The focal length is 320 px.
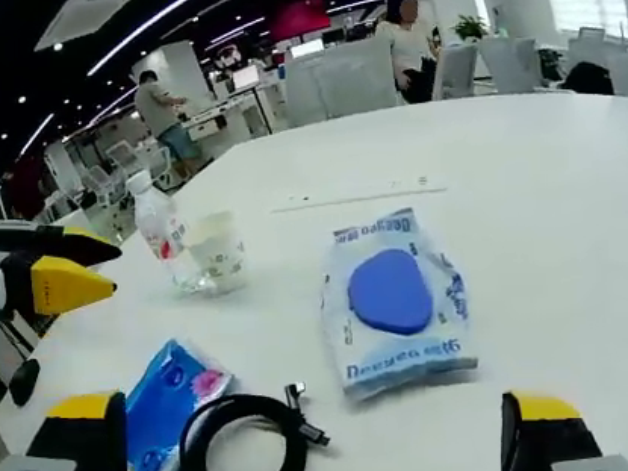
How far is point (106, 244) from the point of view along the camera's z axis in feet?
0.675

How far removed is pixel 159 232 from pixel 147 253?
0.257 meters

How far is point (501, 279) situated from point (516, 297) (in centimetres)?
2.9

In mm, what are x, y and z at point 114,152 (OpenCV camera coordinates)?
(-2384, -1040, 3212)

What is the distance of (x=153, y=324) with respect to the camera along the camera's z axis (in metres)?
0.395

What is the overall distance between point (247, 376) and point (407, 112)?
87.5 centimetres

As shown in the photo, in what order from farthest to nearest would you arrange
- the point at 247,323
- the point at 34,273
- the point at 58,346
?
the point at 58,346 > the point at 247,323 > the point at 34,273

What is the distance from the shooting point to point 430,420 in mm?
200

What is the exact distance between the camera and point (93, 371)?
340 mm

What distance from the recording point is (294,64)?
1189 millimetres

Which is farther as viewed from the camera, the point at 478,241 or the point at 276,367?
the point at 478,241

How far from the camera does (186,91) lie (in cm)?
489.6

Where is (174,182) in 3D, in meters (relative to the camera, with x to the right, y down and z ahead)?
(-1.705, -0.671, 3.641)

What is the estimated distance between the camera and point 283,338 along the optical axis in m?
0.315

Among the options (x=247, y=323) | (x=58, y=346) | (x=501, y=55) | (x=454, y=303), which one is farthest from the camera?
(x=501, y=55)

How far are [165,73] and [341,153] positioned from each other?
214.22 inches

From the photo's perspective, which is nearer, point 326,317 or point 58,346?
point 326,317

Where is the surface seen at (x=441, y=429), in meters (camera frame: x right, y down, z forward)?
(0.096, 0.141, 0.191)

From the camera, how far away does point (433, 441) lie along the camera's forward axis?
7.29 inches

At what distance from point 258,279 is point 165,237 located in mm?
137

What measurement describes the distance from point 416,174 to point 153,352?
0.493m

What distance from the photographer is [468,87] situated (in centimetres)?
146.0

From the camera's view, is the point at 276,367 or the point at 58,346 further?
the point at 58,346
